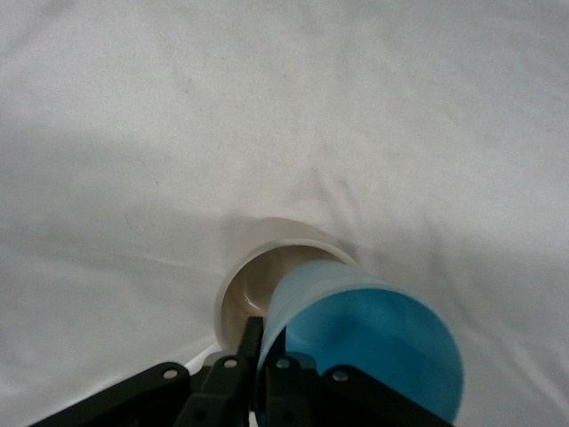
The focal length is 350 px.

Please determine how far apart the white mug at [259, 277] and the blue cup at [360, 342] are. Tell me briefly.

About 106 millimetres, straight-line.

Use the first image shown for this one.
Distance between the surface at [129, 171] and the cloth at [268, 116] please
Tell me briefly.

Roughly 112 millimetres in a straight line.

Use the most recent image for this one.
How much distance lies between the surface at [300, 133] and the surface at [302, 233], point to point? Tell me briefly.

Around 78 millimetres.

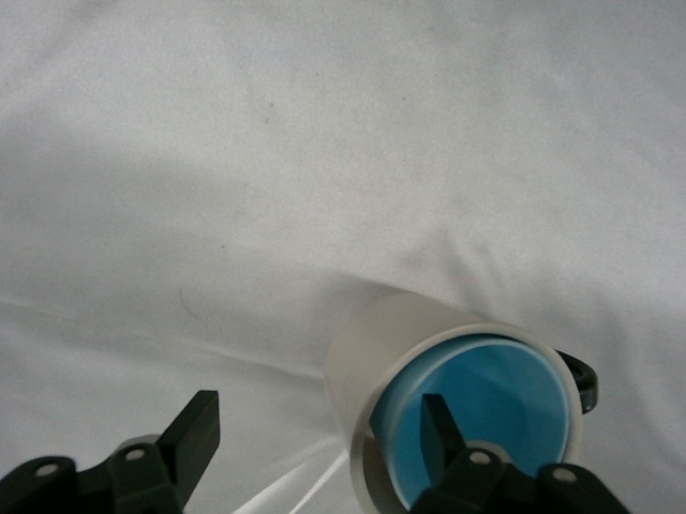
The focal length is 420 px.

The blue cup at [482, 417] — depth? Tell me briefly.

I'd say 211 millimetres.

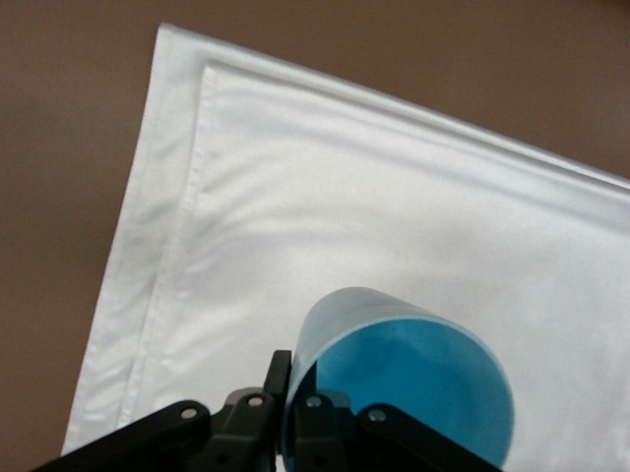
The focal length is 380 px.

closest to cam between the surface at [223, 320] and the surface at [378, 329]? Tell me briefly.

It looks like the surface at [378, 329] is nearer.

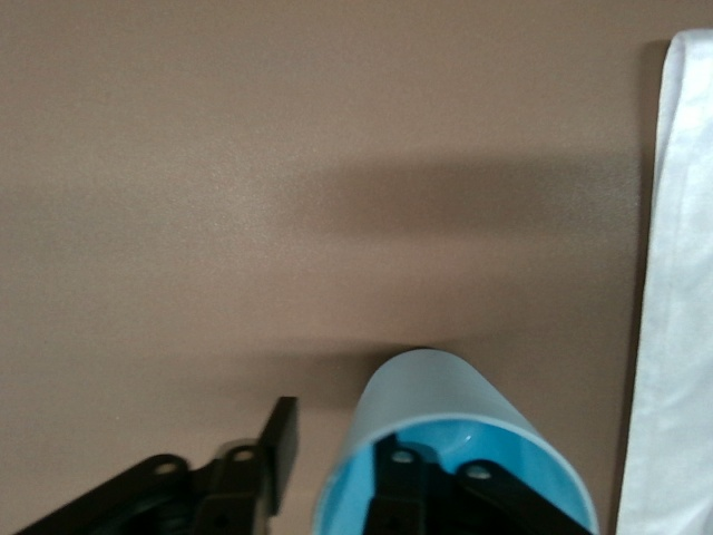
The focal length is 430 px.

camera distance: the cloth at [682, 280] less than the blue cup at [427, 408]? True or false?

false

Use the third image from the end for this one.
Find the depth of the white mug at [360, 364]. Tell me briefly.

Approximately 188 millimetres.

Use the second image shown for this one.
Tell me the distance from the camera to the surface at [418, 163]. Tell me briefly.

That's 225 millimetres.

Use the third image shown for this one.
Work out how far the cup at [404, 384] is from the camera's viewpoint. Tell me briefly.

198 millimetres.

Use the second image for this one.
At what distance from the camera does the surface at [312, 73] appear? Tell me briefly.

214 millimetres from the camera.

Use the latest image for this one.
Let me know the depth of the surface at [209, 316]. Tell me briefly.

195 millimetres from the camera.

